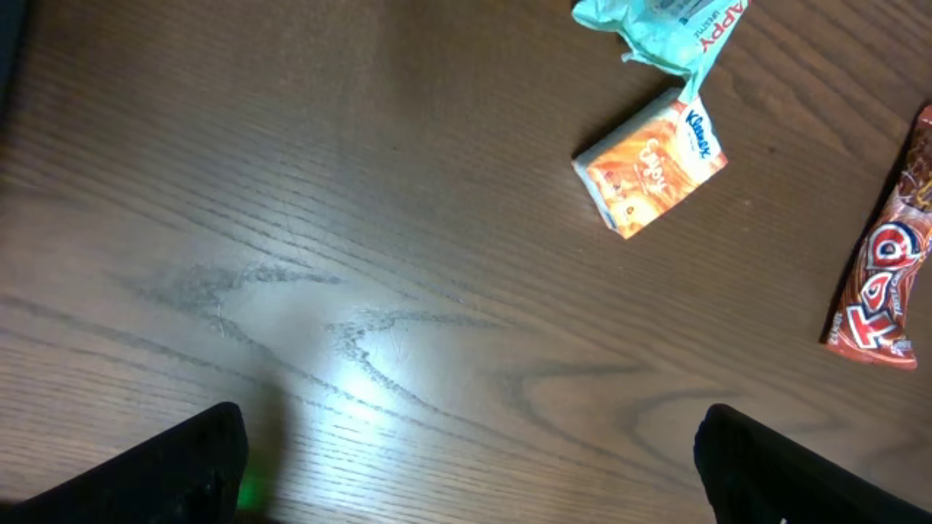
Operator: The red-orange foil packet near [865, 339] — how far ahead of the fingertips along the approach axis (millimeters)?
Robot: 202 mm
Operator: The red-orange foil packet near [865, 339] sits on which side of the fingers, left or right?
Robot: right
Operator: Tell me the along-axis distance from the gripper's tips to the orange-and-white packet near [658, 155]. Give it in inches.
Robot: 7.4 in
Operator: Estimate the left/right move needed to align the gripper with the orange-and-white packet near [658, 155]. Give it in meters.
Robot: 0.104 m to the right
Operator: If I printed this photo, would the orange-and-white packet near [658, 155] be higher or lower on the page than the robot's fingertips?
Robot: higher
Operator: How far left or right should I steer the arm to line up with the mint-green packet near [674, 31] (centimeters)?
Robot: 10.1 cm to the right
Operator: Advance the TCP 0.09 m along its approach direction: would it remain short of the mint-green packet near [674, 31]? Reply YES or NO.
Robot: YES
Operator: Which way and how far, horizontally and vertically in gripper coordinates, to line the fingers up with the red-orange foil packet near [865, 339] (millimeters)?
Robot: 280 mm to the right and 121 mm down
